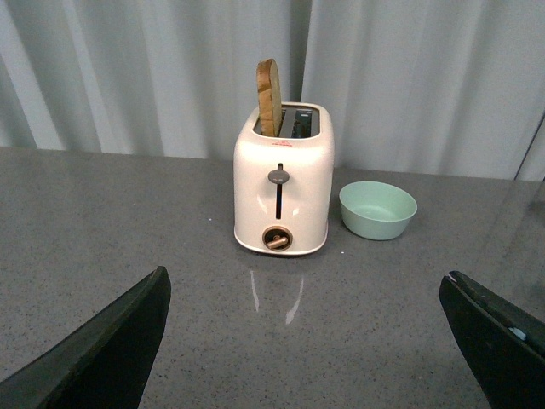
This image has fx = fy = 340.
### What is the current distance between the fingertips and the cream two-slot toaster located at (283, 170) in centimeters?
approx 29.6 cm

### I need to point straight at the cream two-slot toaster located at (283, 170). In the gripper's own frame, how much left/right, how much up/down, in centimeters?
right: 0.4 cm; down: 8.7 cm

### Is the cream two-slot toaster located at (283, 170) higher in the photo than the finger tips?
yes

